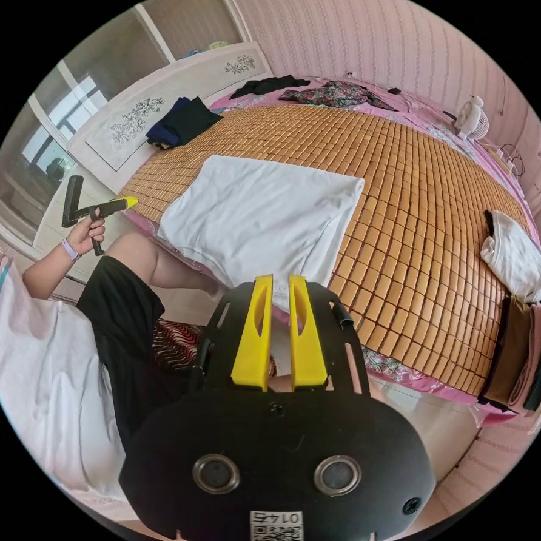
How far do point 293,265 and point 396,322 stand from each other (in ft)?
0.664

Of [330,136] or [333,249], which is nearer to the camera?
[333,249]

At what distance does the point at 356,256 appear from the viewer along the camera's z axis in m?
0.281

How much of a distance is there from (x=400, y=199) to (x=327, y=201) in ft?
0.580

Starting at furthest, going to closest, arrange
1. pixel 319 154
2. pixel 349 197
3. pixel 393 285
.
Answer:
pixel 319 154 → pixel 349 197 → pixel 393 285

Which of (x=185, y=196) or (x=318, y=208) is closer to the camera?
(x=318, y=208)

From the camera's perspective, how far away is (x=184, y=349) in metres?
0.363

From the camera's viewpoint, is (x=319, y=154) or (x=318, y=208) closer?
(x=318, y=208)

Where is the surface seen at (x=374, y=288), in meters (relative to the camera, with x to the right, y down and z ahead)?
(0.176, 0.029, 0.255)

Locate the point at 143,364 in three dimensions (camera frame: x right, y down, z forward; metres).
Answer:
(-0.247, 0.178, 0.243)

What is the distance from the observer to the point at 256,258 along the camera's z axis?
323 millimetres

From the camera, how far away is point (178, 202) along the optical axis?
453 mm

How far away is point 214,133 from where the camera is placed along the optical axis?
0.657m

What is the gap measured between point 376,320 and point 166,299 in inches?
47.34

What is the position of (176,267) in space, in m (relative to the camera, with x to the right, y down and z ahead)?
(-0.351, -0.014, 0.580)

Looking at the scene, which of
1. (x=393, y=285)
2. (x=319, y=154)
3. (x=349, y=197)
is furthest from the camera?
(x=319, y=154)

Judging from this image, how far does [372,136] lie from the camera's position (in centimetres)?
41.2

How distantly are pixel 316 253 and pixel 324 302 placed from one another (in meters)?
0.217

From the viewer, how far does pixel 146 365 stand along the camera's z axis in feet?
0.828

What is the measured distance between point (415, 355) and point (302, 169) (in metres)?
0.474

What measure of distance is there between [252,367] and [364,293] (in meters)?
0.254

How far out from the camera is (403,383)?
0.216 meters

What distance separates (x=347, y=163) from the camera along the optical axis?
14.86 inches
